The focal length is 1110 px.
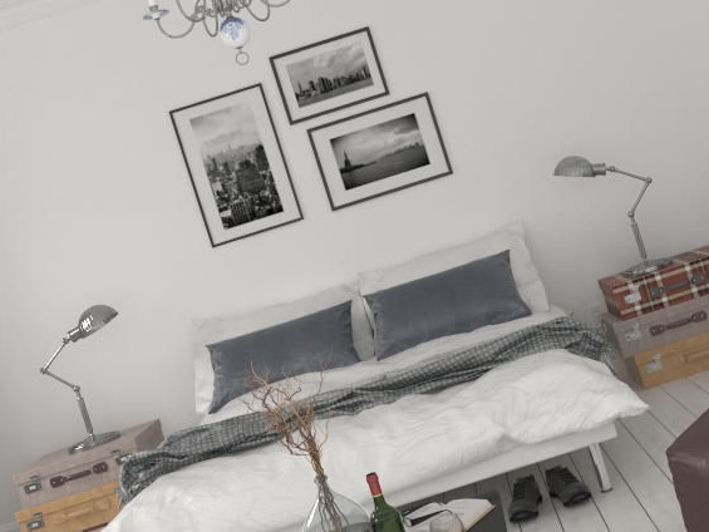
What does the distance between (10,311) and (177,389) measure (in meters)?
1.04

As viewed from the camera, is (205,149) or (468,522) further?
(205,149)

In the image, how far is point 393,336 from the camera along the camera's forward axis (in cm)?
568

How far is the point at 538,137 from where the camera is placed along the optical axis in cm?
626

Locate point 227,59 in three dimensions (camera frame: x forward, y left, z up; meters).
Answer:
(6.36, 0.72, 1.17)

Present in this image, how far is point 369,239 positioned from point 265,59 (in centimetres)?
118

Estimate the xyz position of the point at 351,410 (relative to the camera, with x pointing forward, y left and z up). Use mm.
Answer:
(4533, 7, -583)

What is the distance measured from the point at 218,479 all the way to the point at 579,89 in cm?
323

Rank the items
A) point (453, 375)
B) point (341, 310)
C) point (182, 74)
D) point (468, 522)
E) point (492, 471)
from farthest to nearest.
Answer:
point (182, 74), point (341, 310), point (453, 375), point (492, 471), point (468, 522)

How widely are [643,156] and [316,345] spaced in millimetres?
2153

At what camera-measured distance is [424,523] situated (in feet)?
10.7

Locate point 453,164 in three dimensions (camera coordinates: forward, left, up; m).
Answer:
(6.30, -0.56, 0.58)

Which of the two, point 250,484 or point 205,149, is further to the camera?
point 205,149

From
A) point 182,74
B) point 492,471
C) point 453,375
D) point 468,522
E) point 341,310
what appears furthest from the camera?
point 182,74

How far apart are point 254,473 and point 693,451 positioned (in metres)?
1.74

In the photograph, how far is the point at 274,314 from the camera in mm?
6147

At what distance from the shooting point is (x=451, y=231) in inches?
249

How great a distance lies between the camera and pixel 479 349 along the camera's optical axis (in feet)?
14.6

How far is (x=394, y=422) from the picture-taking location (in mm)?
4160

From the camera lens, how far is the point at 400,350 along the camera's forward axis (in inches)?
224

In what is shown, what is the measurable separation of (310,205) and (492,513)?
336 centimetres

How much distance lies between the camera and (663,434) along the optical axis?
466 cm
